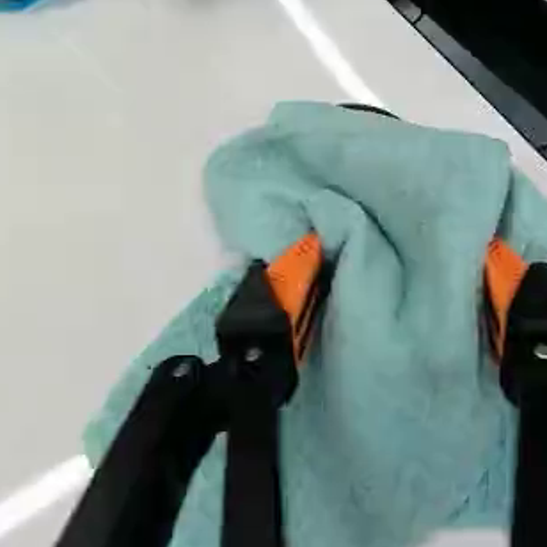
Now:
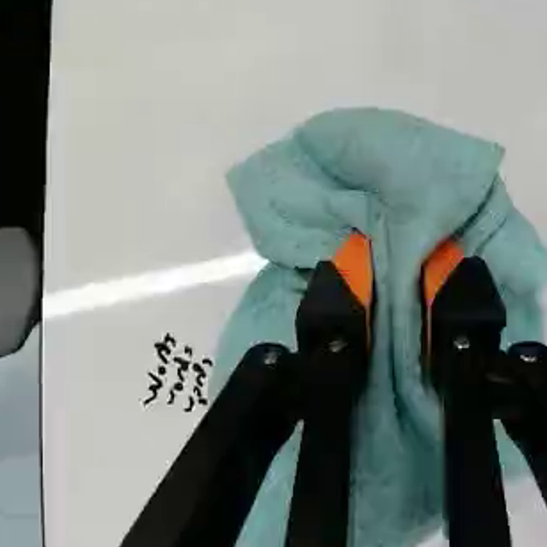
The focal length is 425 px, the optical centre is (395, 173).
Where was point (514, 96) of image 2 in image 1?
[56, 132]
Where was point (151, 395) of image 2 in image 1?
out of view
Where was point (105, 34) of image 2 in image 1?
out of view
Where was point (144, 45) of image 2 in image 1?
out of view
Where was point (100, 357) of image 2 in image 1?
out of view
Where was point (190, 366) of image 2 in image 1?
out of view
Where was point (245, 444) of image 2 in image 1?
on the gripper
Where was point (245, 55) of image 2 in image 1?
out of view
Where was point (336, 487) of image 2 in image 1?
on the gripper
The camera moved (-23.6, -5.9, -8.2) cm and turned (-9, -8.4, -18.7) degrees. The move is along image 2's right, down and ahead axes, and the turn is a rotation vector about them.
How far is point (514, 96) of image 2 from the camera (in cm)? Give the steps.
Match in image 1: (56, 132)
Lens distortion: small
Corrected for the turn = (56, 132) rotated by (9, 8.4, 18.7) degrees = (173, -22)
Parallax in x = 173 - 514 = -341 px
Pixels from centre = 173 - 395 = -222 px
Depth = (focal length · move right - pixels from centre · move ahead) / parallax = (425 · (-23.6) - (-222) · (-8.2)) / (-341) = (-10030 - 1820.4) / (-341) = -11850.4 / (-341) = 34.8 cm
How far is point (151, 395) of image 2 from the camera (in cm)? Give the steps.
Match in image 1: out of view, so can't triangulate
Estimated depth ≈ 27.3 cm
